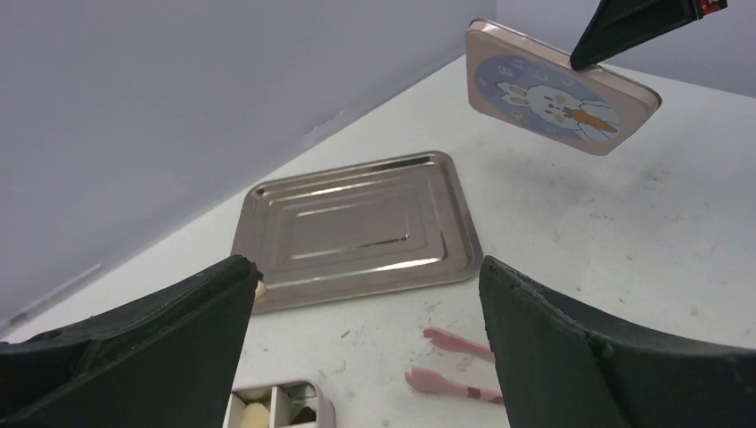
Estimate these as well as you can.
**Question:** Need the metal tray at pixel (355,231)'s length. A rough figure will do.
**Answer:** 35 cm

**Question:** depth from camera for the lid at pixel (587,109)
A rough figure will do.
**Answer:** 35 cm

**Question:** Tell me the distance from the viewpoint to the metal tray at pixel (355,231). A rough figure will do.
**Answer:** 56 cm

